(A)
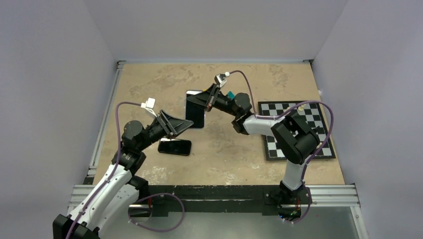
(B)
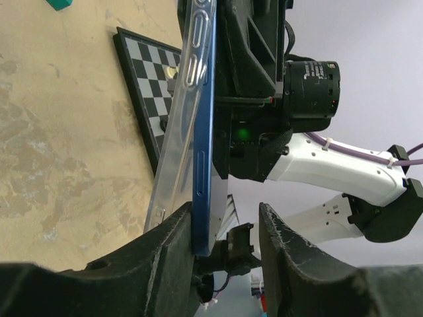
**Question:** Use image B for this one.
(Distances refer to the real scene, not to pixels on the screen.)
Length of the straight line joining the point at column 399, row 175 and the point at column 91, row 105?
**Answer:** 18 in

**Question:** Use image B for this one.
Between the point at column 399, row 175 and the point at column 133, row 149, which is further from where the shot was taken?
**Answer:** the point at column 133, row 149

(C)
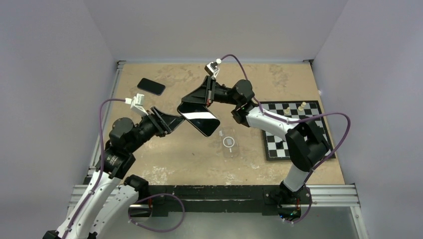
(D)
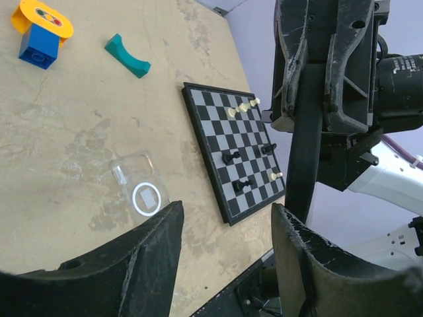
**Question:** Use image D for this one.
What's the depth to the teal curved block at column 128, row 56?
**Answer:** 21 in

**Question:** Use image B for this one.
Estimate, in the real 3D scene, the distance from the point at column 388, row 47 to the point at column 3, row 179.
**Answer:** 32 in

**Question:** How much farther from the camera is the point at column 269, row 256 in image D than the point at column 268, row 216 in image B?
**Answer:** 22 in

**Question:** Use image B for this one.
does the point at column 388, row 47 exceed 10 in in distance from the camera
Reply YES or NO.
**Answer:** YES

